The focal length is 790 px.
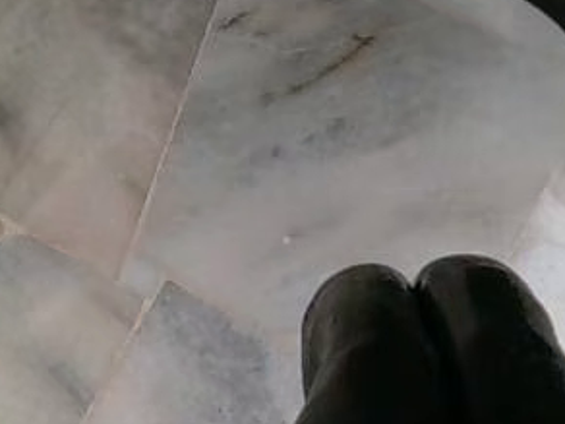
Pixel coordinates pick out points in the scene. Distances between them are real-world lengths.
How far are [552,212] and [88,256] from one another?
412mm

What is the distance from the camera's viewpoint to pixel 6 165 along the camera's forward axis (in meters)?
0.763

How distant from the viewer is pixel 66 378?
71.1 cm

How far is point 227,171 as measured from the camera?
70.6 cm

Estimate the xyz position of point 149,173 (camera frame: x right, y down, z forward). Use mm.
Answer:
(-120, -35, 724)

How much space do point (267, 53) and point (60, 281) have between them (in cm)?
28.3

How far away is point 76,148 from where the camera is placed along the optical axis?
0.747 m

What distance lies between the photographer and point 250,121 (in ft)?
2.322

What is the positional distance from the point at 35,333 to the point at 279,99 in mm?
312

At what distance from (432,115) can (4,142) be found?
1.340ft

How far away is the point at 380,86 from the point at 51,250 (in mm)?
338

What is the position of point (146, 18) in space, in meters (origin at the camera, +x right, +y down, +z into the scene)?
(-0.127, -0.180, 0.751)

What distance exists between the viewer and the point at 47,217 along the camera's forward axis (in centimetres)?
74.2

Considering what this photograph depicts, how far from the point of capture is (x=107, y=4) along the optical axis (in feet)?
2.511

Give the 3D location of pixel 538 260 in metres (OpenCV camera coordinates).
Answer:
(0.211, 0.040, 0.634)

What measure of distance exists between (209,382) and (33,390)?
17.2 centimetres

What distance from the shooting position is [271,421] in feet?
2.170

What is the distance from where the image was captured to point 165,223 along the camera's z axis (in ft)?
2.334
